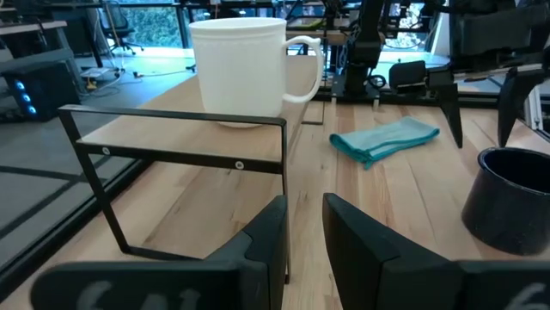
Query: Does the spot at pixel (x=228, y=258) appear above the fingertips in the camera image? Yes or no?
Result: No.
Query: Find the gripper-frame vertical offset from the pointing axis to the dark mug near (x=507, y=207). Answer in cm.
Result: The TCP, moving up or down in the end effector's frame to center on the dark mug near (x=507, y=207), needs to go 9.6 centimetres down.
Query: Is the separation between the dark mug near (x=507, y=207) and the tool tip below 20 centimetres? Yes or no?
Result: No.
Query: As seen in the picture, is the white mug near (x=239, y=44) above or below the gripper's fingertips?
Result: The white mug near (x=239, y=44) appears above the gripper's fingertips in the picture.
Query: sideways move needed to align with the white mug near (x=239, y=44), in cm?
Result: The left-right offset of the white mug near (x=239, y=44) with respect to the end effector is 4.2 centimetres to the left.
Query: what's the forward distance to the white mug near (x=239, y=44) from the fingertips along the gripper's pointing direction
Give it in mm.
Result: The gripper's remaining advance to be level with the white mug near (x=239, y=44) is 144 millimetres.
